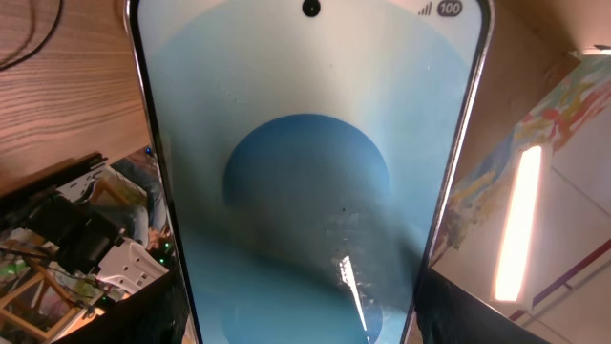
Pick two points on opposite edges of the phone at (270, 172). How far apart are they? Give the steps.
Actual span ≈ 7.1 cm
Edges: (159, 172), (452, 172)
Span in pixels = 452 − 159 = 293 px
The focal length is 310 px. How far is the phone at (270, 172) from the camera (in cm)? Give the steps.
Distance from the camera = focal length × actual span / span in pixels = 310 × 7.1 / 293 = 7.5 cm
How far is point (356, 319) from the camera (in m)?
0.098
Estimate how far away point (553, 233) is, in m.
1.997
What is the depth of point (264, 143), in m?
0.073
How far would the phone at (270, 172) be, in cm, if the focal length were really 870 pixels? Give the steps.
Distance from the camera = focal length × actual span / span in pixels = 870 × 7.1 / 293 = 21.1 cm
